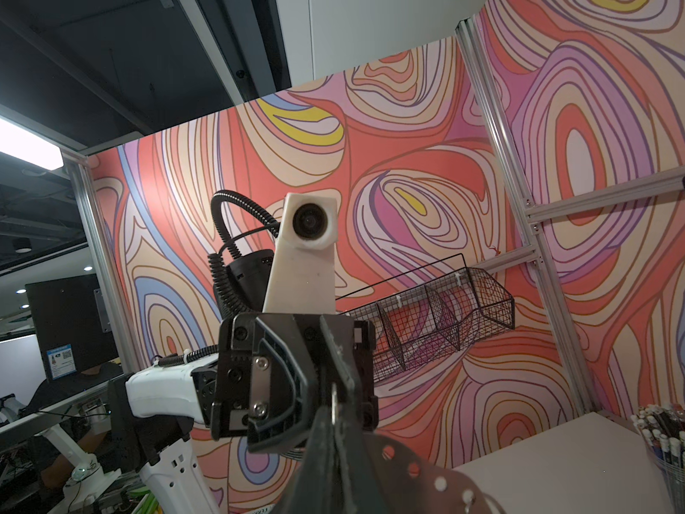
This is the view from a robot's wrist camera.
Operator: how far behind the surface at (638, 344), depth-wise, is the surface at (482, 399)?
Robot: 14.8 cm
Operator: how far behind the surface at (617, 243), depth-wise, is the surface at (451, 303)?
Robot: 15.4 cm
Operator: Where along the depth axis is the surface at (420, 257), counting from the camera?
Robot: 73.6 cm
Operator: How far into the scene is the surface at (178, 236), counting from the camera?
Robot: 69.8 cm
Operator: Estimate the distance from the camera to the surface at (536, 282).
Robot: 75.6 cm
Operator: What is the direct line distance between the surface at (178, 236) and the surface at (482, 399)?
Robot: 85.1 cm
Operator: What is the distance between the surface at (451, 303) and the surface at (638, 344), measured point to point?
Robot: 35.0 cm
